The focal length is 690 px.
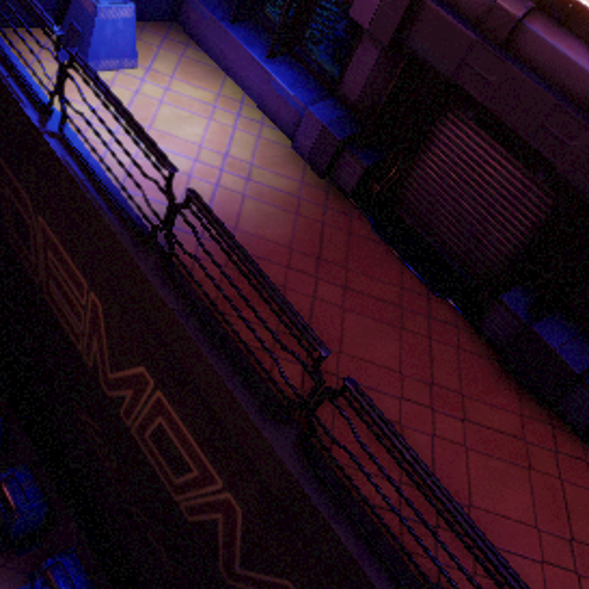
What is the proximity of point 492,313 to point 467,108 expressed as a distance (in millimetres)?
2895

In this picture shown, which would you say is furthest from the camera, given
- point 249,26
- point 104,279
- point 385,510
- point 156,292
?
point 249,26

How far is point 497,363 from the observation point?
1050 cm

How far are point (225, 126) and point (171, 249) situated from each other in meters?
4.43

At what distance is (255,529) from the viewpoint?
26.8ft

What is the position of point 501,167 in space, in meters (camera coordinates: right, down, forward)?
(2.76, -1.68, 10.70)

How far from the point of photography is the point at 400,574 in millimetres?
6866

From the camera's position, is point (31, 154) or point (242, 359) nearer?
point (242, 359)

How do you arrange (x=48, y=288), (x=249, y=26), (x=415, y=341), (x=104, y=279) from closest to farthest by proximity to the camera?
1. (x=104, y=279)
2. (x=415, y=341)
3. (x=48, y=288)
4. (x=249, y=26)

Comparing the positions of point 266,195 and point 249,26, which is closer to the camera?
point 266,195

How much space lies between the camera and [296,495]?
7378 mm

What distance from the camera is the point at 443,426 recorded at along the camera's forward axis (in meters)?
9.19

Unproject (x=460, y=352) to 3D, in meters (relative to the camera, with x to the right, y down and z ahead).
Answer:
(2.26, 0.90, 10.37)

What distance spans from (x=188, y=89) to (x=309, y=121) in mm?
2335

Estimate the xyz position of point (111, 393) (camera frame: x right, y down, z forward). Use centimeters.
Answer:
(-286, 154, 1026)

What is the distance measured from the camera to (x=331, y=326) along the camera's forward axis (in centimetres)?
972

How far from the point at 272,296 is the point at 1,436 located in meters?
7.43

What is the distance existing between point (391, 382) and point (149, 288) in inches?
134

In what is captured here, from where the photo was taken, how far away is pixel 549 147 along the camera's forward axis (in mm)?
9562

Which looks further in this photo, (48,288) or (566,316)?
(48,288)

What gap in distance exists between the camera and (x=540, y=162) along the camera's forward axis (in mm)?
10109

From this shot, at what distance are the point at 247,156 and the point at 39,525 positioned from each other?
7.33m

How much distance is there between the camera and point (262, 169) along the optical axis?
11.8 m
